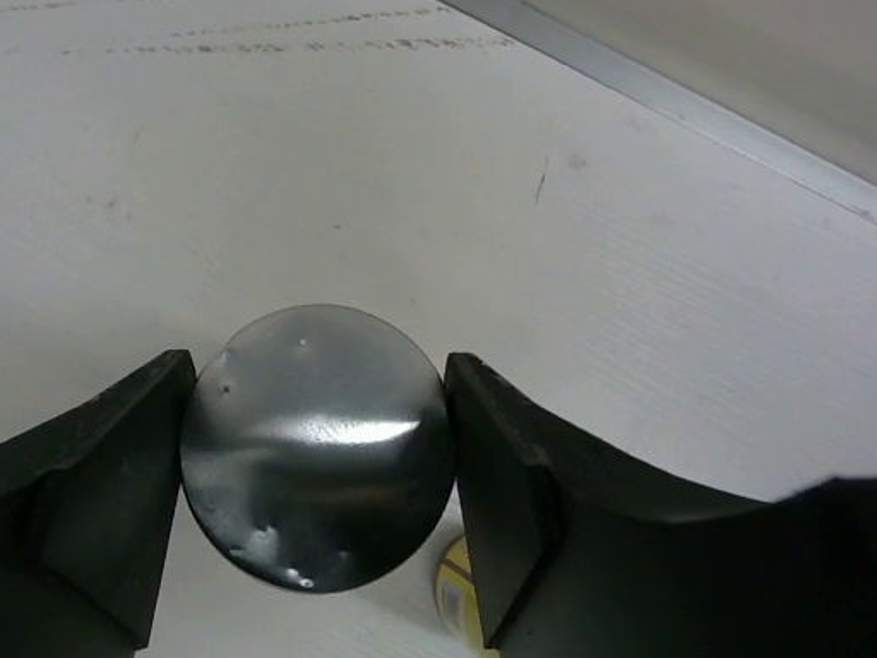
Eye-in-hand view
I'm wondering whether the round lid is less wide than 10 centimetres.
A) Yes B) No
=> A
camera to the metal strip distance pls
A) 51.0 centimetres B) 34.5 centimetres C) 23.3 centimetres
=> B
